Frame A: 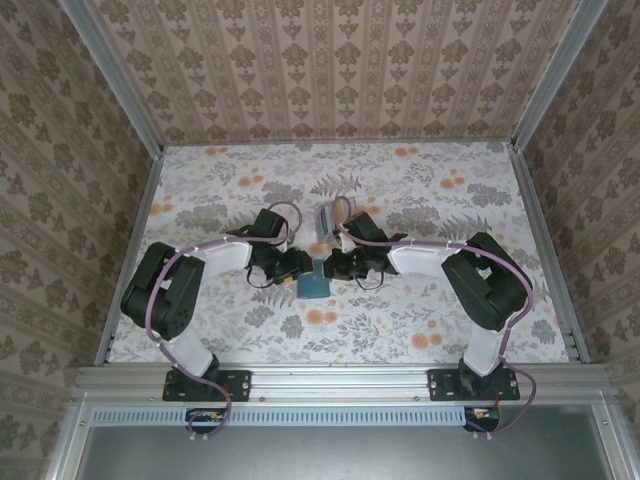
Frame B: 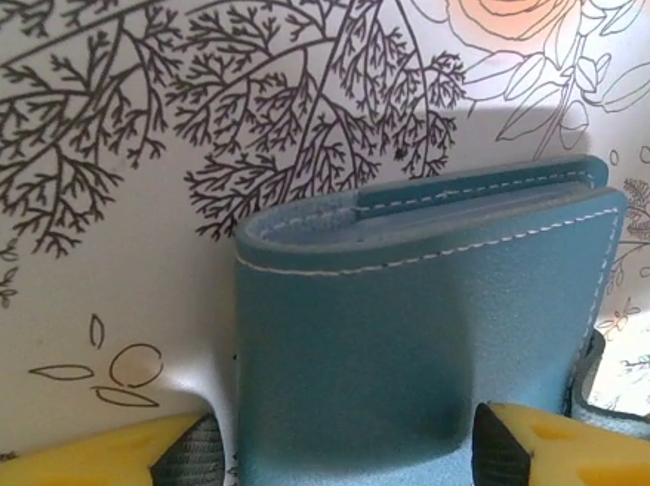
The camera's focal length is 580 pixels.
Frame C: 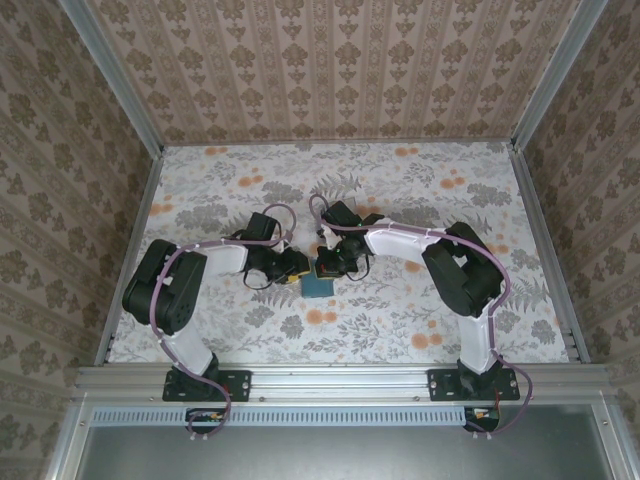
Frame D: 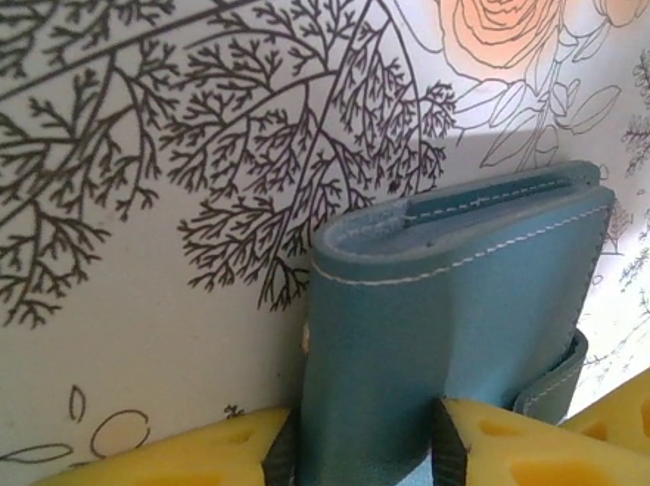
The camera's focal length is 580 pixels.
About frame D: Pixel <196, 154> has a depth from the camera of sixty-six millimetres.
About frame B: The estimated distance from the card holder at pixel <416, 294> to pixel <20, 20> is fifty-eight millimetres.
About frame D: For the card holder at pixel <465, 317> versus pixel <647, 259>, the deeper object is pixel <647, 259>.
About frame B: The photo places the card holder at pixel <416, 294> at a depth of eighty millimetres.
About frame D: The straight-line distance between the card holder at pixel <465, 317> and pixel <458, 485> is twenty-three millimetres.
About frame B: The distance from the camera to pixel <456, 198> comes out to ninety-seven millimetres.
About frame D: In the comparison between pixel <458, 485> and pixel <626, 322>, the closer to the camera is pixel <458, 485>.
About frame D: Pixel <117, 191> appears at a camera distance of sixty-one millimetres.
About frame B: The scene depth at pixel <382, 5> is eighty-one millimetres.
